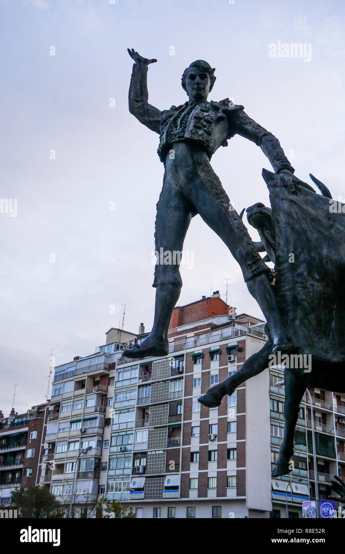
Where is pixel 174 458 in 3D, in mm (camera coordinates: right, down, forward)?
(164, 16684, 55812)

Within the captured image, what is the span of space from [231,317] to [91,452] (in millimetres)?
20616

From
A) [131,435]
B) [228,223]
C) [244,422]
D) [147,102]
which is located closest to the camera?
[228,223]

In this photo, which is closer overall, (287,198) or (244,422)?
(287,198)

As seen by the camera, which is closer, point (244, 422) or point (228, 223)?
point (228, 223)

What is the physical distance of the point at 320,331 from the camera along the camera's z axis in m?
4.10

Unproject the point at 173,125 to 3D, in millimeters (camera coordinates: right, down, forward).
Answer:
(8, -1258, 5062)

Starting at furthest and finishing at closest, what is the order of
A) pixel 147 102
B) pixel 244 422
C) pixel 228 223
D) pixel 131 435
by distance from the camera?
pixel 131 435 > pixel 244 422 > pixel 147 102 > pixel 228 223

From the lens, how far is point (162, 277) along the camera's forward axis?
4633 millimetres

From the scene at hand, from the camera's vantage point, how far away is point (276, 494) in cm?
5119

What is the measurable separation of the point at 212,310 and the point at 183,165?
62441mm

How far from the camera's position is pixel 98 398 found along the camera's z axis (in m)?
68.0

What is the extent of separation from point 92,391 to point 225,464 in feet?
74.7

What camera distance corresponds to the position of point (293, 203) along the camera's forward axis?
450 centimetres

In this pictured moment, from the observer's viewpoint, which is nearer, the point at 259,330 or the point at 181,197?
the point at 181,197

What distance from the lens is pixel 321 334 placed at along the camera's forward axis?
409 cm

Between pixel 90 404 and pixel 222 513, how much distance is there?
75.3ft

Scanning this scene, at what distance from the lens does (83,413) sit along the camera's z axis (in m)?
68.4

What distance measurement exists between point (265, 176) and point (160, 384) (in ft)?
187

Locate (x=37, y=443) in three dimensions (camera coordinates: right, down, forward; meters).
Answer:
(-16.65, 20.54, 75.12)

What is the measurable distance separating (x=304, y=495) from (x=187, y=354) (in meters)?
16.5

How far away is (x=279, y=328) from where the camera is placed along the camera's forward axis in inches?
159

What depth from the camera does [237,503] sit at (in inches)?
1961
